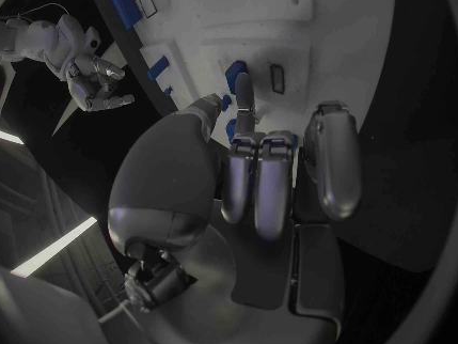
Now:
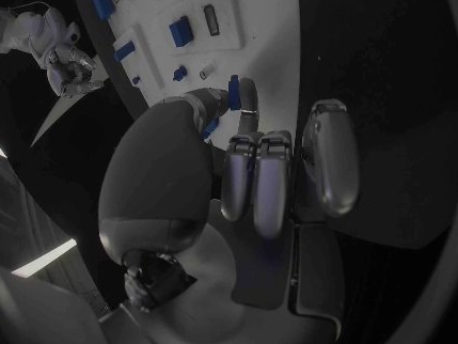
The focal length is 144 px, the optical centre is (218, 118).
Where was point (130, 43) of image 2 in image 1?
[164, 58]
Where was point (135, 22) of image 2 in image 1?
[169, 38]
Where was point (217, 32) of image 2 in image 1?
[281, 91]
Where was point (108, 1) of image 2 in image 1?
[134, 10]
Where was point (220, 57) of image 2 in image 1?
[276, 105]
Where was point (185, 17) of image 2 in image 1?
[242, 62]
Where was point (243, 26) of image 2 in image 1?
[311, 92]
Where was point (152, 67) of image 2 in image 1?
[189, 86]
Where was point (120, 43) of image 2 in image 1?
[151, 55]
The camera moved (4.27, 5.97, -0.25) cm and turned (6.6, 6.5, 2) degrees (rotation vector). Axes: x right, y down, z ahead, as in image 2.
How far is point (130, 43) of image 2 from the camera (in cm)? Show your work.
In image 1: (164, 58)
Lens distortion: too large to triangulate
Estimated depth ≈ 21.8 cm
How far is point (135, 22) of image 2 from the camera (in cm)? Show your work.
In image 1: (169, 38)
Lens distortion: too large to triangulate
Estimated depth ≈ 20.6 cm
